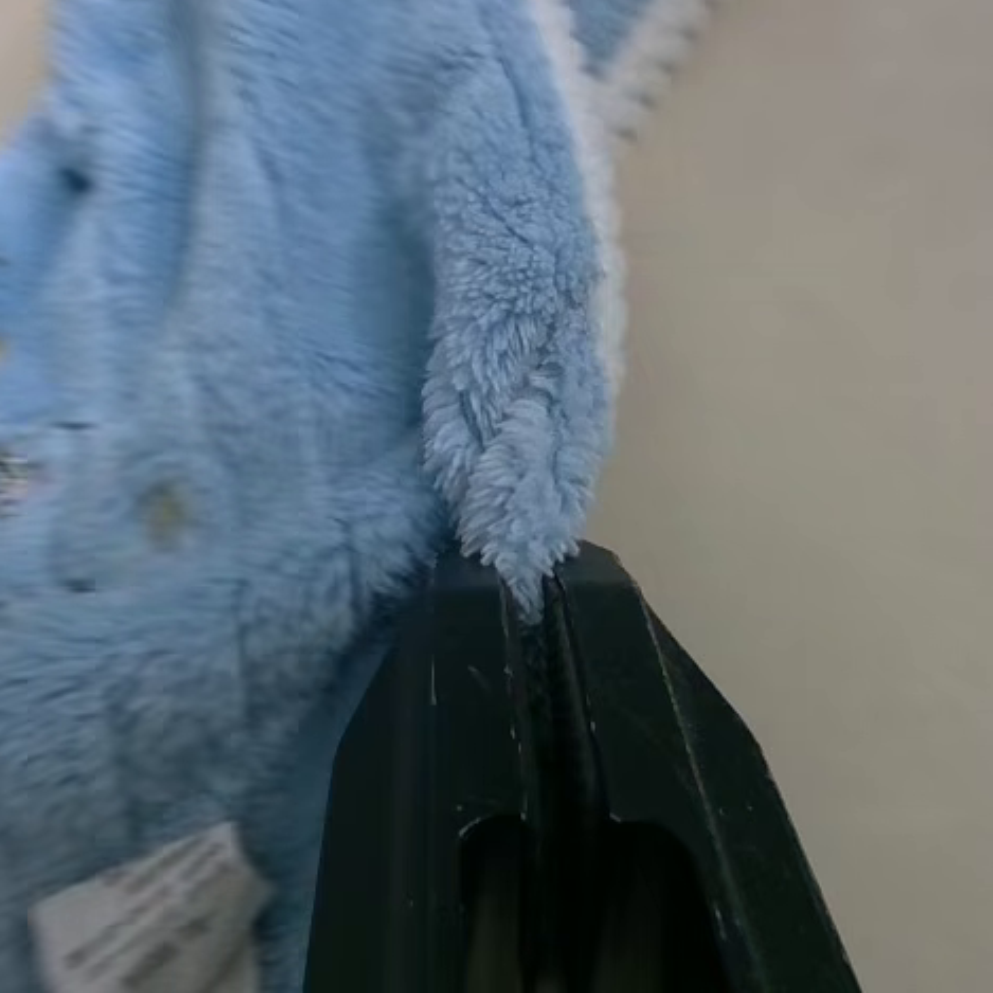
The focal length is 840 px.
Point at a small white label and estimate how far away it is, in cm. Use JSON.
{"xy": [136, 932], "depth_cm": 7.9}
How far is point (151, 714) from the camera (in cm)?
8.2
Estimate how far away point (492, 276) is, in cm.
9.2
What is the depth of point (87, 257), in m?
0.117
